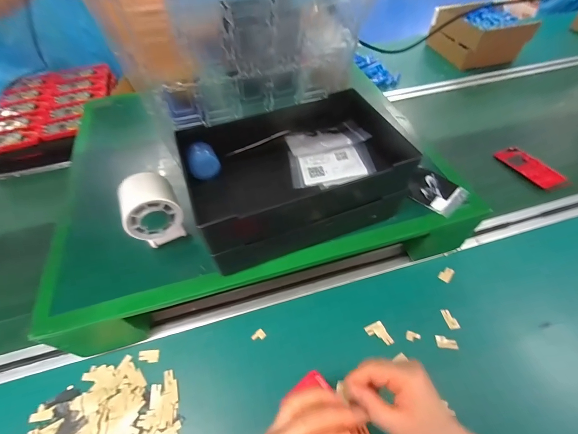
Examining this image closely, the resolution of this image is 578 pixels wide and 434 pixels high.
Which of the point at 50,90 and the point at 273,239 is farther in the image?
the point at 50,90

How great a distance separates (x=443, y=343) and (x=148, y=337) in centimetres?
42.0

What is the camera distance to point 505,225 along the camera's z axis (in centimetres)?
51.7

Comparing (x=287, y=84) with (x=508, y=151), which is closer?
(x=287, y=84)

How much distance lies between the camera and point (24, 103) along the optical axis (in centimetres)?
68.7

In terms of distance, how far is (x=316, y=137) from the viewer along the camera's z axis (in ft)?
1.35

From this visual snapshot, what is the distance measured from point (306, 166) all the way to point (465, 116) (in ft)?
2.71

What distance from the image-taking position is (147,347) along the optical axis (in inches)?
16.07

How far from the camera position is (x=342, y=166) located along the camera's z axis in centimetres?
37.8

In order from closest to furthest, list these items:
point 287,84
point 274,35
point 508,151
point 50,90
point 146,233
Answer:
point 146,233 → point 287,84 → point 508,151 → point 50,90 → point 274,35

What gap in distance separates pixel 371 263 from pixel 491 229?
0.734 ft

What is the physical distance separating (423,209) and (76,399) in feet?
1.72

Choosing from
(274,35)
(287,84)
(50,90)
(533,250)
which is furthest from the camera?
(274,35)

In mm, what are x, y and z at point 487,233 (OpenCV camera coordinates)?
(356, 29, 516)

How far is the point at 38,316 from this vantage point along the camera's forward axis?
1.065ft

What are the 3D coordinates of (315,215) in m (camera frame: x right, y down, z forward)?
(0.036, -0.002, 0.385)

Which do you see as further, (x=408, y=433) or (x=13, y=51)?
(x=13, y=51)

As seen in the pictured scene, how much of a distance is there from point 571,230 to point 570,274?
11.3 centimetres

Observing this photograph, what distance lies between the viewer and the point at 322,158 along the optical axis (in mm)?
389

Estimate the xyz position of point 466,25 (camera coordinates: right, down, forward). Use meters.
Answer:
(0.497, -0.538, 0.807)

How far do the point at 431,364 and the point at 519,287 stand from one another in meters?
0.35

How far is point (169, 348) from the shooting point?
0.41 metres

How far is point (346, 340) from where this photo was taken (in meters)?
0.73
